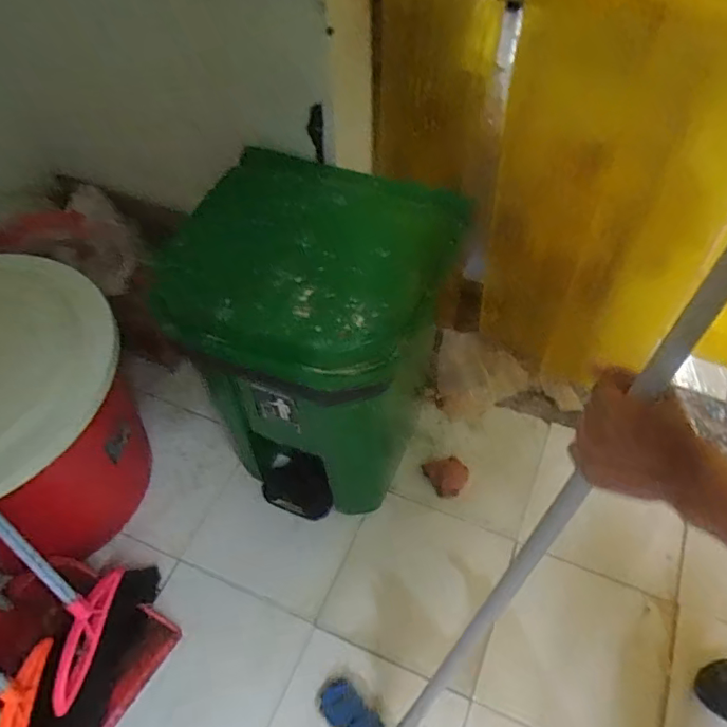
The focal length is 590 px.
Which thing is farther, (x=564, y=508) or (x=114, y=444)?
(x=114, y=444)

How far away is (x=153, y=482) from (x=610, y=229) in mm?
1049

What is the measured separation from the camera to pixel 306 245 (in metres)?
0.82

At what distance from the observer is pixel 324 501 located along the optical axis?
1.25 m

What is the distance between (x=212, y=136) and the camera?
1.28 m

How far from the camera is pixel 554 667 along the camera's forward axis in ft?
3.44

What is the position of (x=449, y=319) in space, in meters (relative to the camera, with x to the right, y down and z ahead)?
(0.218, -0.111, 1.503)

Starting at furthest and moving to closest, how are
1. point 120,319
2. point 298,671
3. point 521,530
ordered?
point 120,319, point 521,530, point 298,671

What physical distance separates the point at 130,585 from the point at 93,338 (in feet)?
1.57

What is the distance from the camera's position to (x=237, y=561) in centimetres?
119.4

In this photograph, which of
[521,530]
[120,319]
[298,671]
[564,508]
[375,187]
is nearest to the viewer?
[564,508]

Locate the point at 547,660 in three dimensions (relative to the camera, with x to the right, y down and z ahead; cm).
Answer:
(32.7, 52.8, 105.3)

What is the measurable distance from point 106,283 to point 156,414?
1.036 ft

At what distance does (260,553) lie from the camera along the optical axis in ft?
3.96

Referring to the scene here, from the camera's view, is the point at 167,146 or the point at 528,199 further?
the point at 167,146

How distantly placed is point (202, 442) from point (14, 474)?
1.572 feet

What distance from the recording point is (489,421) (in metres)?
1.34

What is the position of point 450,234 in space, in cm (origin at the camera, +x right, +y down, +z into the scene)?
(13.4, -19.9, 91.1)

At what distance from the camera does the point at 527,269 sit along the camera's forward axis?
45.88 inches

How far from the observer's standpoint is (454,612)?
3.633ft

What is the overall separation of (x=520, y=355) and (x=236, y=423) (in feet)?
2.16

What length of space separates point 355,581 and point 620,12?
102.7 cm

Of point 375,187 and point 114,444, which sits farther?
point 114,444
